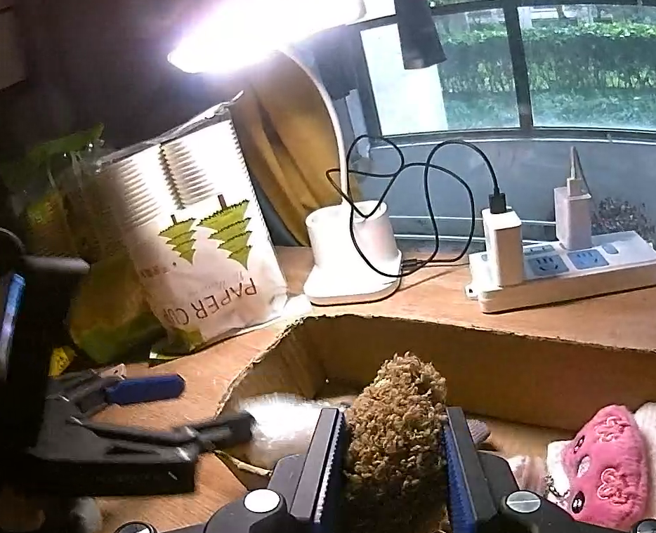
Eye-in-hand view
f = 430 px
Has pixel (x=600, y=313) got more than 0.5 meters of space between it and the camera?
No.
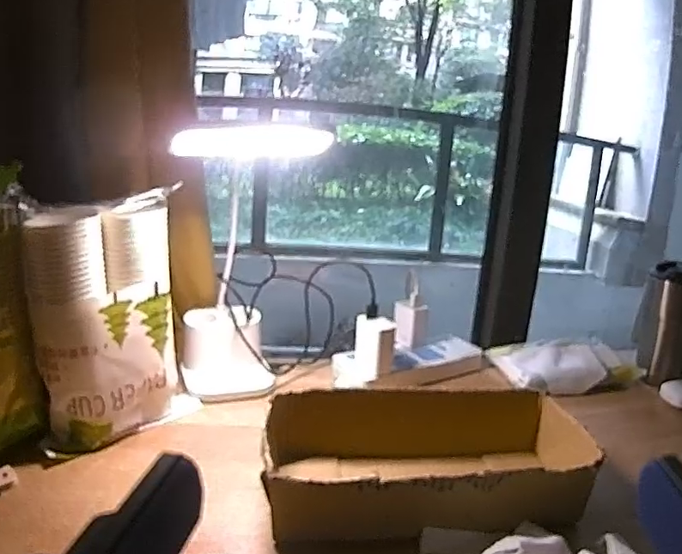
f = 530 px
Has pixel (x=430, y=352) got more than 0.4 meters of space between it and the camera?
Yes.
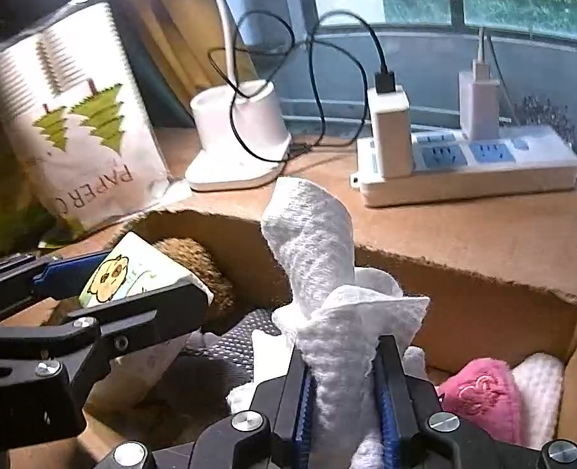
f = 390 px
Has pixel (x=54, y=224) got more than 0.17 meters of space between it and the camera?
Yes.
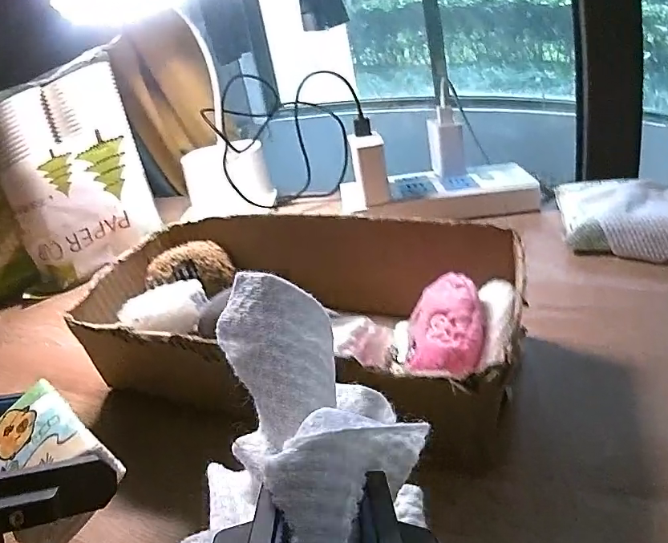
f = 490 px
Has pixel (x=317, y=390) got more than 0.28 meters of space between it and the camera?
No.
